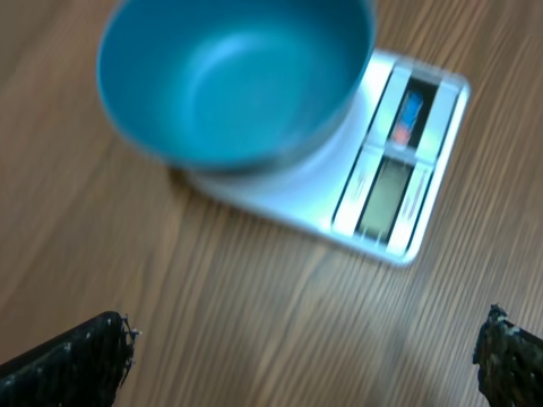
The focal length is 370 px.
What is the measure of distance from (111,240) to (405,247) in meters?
0.23

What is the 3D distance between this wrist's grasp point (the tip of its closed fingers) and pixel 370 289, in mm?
168

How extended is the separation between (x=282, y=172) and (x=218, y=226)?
0.08 metres

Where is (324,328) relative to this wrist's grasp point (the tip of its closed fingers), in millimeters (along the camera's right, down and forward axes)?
(28, 51, 153)

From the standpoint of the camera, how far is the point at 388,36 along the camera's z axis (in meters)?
0.32

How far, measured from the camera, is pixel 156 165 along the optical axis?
1.056ft

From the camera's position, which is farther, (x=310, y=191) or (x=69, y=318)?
(x=69, y=318)

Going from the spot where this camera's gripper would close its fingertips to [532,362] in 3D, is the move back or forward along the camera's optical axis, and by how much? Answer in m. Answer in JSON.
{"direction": "back", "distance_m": 0.025}

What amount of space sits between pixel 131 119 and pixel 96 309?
15.2 cm

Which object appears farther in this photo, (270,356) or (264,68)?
(264,68)

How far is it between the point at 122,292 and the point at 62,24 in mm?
303

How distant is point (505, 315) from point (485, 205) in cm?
7.7

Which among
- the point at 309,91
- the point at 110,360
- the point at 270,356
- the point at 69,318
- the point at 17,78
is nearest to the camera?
the point at 110,360

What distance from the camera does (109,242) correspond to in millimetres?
307

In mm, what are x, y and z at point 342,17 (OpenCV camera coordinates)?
(47, -122, 237)

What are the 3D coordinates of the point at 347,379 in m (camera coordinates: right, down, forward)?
(0.050, 0.115, 0.234)

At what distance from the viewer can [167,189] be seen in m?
0.31

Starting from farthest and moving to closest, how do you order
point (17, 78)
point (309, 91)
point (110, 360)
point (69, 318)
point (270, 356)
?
point (17, 78), point (69, 318), point (309, 91), point (270, 356), point (110, 360)

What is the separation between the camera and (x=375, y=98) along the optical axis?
27.4 cm

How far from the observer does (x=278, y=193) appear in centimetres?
26.3

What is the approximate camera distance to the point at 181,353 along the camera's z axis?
0.865ft

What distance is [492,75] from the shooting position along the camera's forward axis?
28.4cm

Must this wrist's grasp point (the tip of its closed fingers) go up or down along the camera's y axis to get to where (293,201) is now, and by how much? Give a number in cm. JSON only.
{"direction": "up", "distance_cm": 3.5}

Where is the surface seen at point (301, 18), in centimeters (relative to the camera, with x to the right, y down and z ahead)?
(2.2, -13.6, 26.9)

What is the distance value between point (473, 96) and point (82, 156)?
339 millimetres

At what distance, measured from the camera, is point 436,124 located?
0.862 feet

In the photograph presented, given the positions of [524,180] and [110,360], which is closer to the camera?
[110,360]
